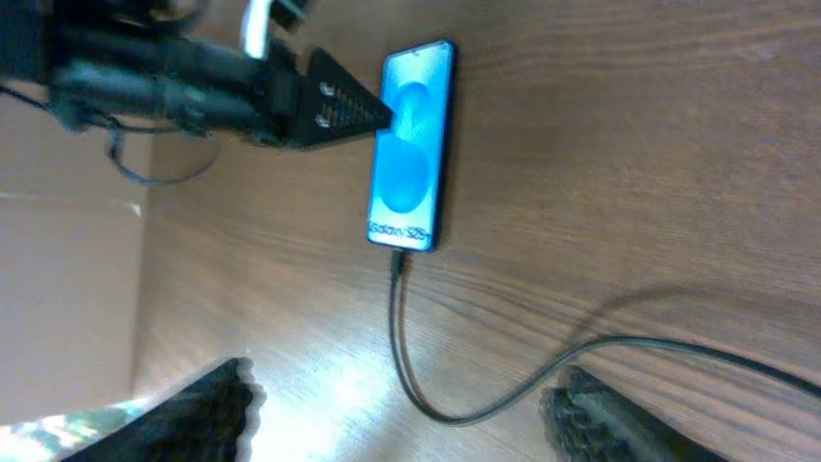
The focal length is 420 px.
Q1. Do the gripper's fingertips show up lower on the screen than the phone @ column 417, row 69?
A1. yes

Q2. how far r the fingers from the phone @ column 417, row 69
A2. 282 millimetres

